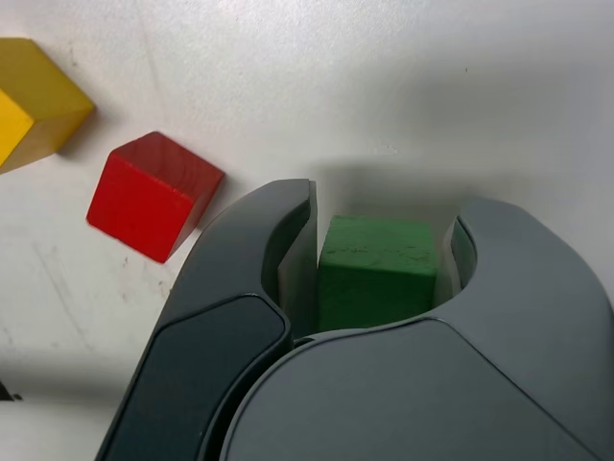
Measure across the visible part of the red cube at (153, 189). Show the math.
Real size ≈ 5.3 cm
Edges: (124, 242), (178, 145)
Apparent size = sqrt((178 - 124)^2 + (242 - 145)^2) = 111 px
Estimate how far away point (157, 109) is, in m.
0.182
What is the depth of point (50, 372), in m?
0.292
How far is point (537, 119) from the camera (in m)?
0.162
